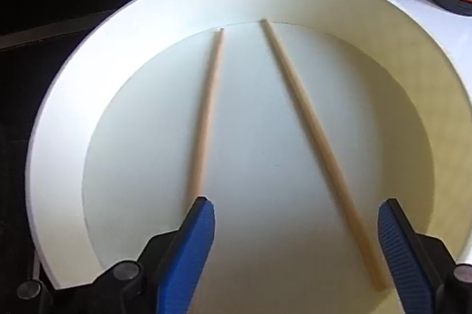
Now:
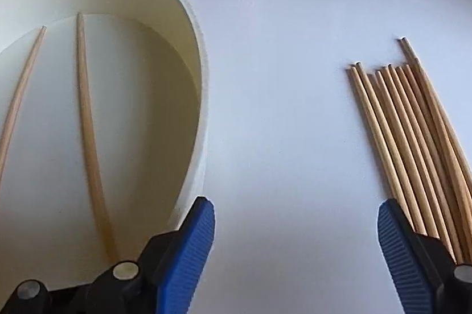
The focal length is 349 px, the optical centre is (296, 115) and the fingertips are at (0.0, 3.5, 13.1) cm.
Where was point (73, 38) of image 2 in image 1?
[265, 44]
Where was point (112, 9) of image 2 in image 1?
[305, 21]
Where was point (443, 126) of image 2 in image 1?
out of view
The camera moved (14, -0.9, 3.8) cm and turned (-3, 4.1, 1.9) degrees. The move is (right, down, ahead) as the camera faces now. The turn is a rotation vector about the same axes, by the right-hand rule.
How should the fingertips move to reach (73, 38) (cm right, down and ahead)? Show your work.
Match in image 1: (265, 44)
Lens distortion: too large to triangulate
Depth by eye: about 24.8 cm
Right of the camera: about -19.0 cm
Down from the camera: about -6.5 cm
From the fingertips = (right, down, depth) - fingertips = (-19.0, -6.5, 24.8) - (0.0, 3.5, 13.1) = (-19.0, -10.0, 11.7) cm
Between the fingers? no
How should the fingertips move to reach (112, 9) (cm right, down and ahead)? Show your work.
Match in image 1: (305, 21)
Lens distortion: too large to triangulate
Depth by eye: about 25.6 cm
Right of the camera: about -15.5 cm
Down from the camera: about -8.9 cm
From the fingertips = (right, down, depth) - fingertips = (-15.5, -8.9, 25.6) - (0.0, 3.5, 13.1) = (-15.5, -12.4, 12.5) cm
Between the fingers? no
